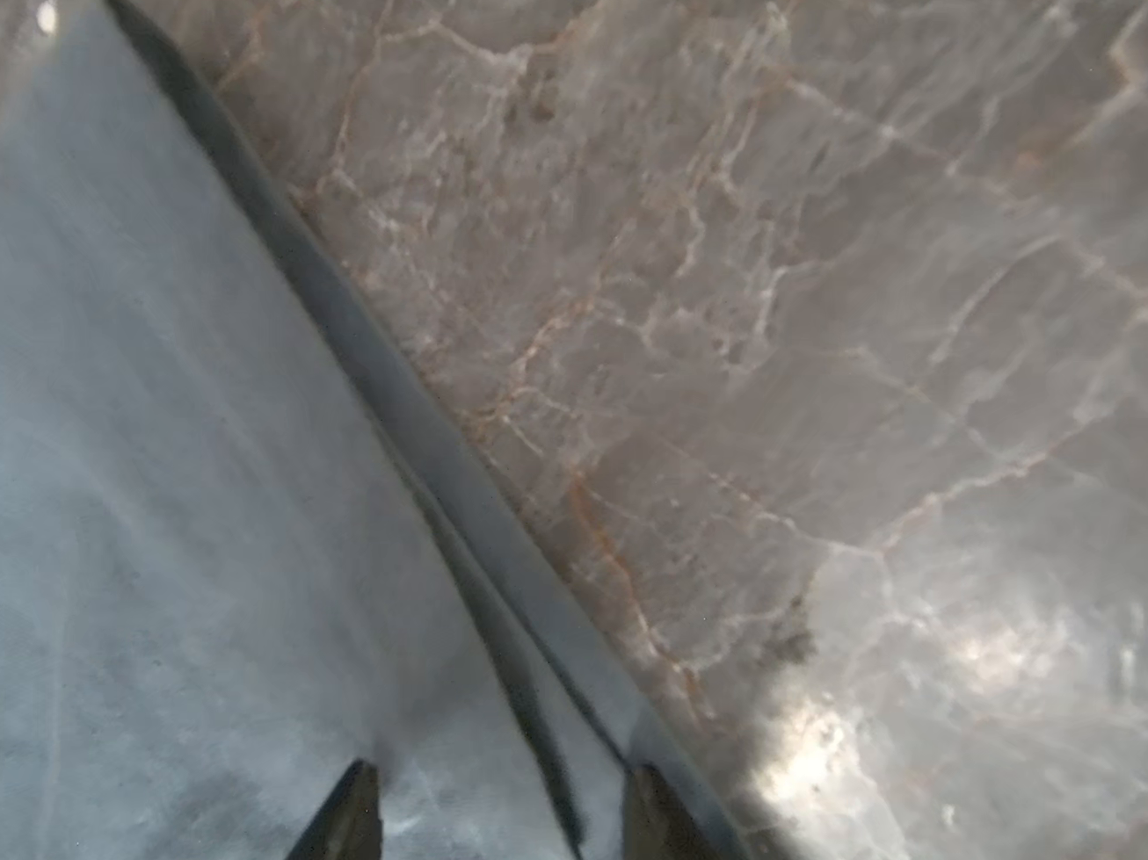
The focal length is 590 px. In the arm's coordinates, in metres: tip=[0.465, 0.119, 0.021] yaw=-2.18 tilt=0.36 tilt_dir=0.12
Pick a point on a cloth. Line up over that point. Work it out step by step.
Cloth: pixel (125, 560)
Spot straight below the gripper: (500, 779)
Offset right in the image ≈ -0.065 m
Offset up in the image ≈ 0.030 m
Image right, in the arm's axes = (cos(yaw), sin(yaw)) = (cos(-2.18), sin(-2.18)) = (-0.572, -0.820)
Image up, in the arm's axes = (-sin(yaw), cos(yaw)) = (0.820, -0.572)
Move = offset right · image right + offset up · image up = -0.065 · (-0.572, -0.820) + 0.030 · (0.820, -0.572) = (0.062, 0.036) m
New position = tip + move = (0.465, 0.119) + (0.062, 0.036) = (0.527, 0.155) m
Length of the move = √(0.062² + 0.036²) = 0.072 m
Lined up to begin with (within 0.02 m)? 0.072 ≥ 0.02, so no
